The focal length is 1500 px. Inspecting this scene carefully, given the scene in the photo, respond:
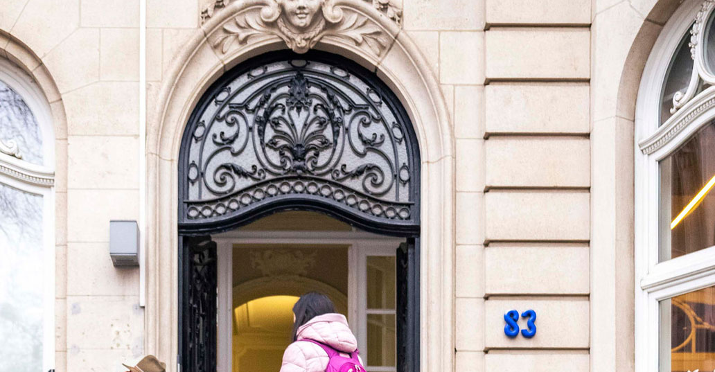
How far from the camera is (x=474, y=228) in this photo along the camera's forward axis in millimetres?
11215

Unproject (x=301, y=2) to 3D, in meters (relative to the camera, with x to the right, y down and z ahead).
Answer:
(-0.42, -1.37, 11.27)

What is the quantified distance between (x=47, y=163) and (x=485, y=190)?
3326 mm

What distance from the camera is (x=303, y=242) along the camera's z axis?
12.8 m

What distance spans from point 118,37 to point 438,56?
2.41 meters

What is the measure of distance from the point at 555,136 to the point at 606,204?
2.16 feet

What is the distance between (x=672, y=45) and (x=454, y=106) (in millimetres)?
1647

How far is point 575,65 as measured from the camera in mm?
11264

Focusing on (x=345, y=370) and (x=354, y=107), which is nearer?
(x=345, y=370)

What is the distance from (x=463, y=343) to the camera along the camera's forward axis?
11075mm

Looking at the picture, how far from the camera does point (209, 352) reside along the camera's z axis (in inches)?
459

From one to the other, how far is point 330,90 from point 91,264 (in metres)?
2.27

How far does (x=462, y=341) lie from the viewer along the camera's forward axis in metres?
11.1

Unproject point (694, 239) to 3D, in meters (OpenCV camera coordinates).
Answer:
(2.33, 0.37, 10.51)

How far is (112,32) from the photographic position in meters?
11.2

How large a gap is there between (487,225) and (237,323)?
17.9 feet

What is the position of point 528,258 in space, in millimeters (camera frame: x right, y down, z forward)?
(1256, 529, 11078)

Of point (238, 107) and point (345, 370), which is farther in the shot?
point (238, 107)

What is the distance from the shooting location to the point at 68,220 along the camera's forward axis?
1104 cm

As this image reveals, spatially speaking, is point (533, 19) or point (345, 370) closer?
point (345, 370)

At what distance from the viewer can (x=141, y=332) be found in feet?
35.8
